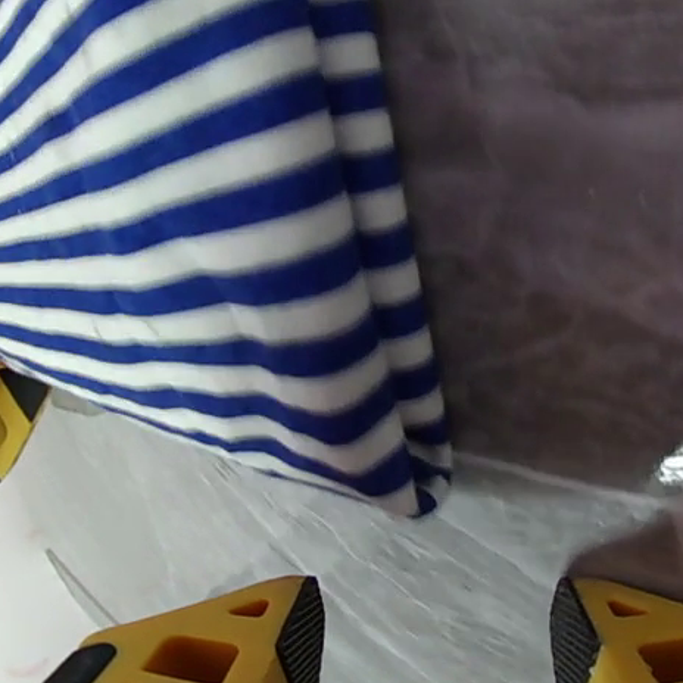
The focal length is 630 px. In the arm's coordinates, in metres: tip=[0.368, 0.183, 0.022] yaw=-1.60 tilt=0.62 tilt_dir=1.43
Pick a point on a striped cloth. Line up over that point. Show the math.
Striped cloth: pixel (170, 202)
Spot straight below the gripper: (487, 561)
Error right in the image ≈ -0.030 m
Error up in the image ≈ 0.064 m
Image right, in the arm's axes = (cos(yaw), sin(yaw)) = (cos(-1.60), sin(-1.60)) = (-0.029, -1.000)
Image up, in the arm's axes = (-sin(yaw), cos(yaw)) = (1.000, -0.029)
Move = error right × image right + error up × image up = -0.030 × (-0.029, -1.000) + 0.064 × (1.000, -0.029) = (0.065, 0.028) m
Goal = tip + move = (0.368, 0.183) + (0.065, 0.028) = (0.433, 0.211) m
Length of the move = √(0.065² + 0.028²) = 0.071 m
Already lined up (within 0.02 m)? 0.071 ≥ 0.02, so no
